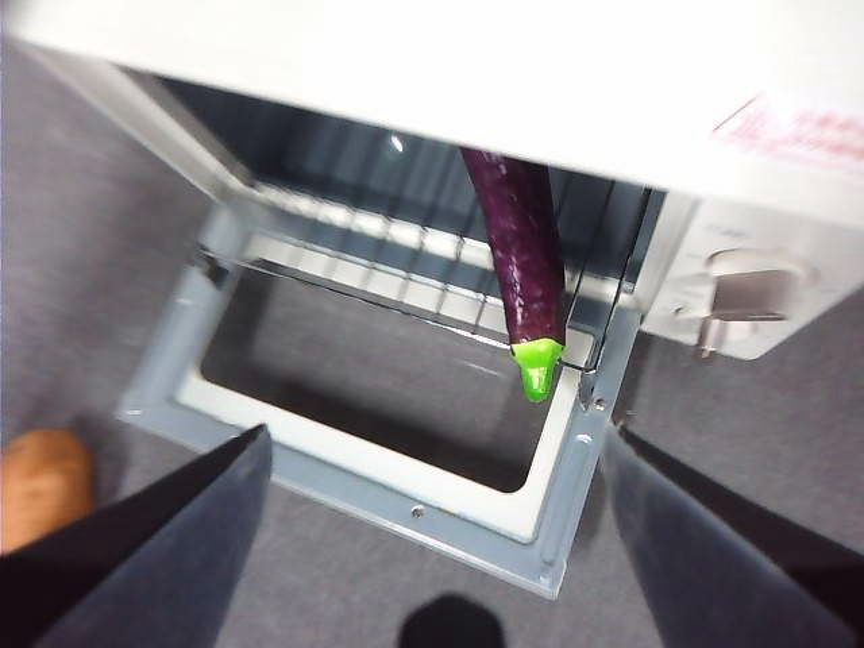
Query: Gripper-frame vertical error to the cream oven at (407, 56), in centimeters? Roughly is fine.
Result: 8 centimeters up
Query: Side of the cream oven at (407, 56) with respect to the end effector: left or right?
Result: left
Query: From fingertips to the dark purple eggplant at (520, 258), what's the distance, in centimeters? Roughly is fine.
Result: about 17 centimeters
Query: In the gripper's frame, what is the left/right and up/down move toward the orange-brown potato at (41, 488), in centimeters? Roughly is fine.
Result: 25 centimeters left / 16 centimeters down
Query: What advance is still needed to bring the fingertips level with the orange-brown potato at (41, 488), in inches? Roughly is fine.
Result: about 8 inches
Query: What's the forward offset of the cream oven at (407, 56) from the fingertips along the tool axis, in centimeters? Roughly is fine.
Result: about 13 centimeters
